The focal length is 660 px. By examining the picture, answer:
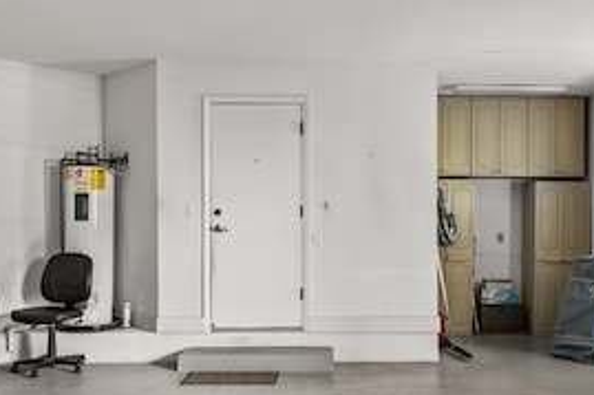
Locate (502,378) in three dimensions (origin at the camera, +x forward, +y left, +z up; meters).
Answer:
(5.31, -1.71, -1.51)

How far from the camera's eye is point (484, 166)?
7563 millimetres

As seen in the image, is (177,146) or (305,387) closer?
(305,387)

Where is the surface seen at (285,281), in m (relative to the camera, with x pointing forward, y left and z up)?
(6.22, 0.09, -0.80)

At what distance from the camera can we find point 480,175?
757 cm

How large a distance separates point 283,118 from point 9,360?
3.31 meters

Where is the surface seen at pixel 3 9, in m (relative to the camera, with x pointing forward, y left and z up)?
(4.85, 2.02, 1.29)

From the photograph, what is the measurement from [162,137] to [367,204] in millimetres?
2000

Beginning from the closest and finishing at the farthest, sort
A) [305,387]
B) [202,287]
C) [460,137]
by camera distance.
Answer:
[305,387] < [202,287] < [460,137]

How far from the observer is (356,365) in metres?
5.97

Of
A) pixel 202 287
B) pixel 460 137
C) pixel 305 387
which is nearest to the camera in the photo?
pixel 305 387

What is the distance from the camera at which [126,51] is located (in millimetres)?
5998

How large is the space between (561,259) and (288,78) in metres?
3.82

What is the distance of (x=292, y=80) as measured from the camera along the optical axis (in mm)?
6305

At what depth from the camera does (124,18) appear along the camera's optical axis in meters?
5.05

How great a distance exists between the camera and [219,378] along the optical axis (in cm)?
545

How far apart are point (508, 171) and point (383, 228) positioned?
7.20 feet

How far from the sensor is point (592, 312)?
5994mm

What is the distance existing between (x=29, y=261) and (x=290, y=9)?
3582mm

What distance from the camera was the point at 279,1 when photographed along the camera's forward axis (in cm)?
459

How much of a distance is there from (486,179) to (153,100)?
396cm

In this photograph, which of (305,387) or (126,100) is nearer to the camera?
(305,387)

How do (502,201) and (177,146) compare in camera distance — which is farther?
(502,201)
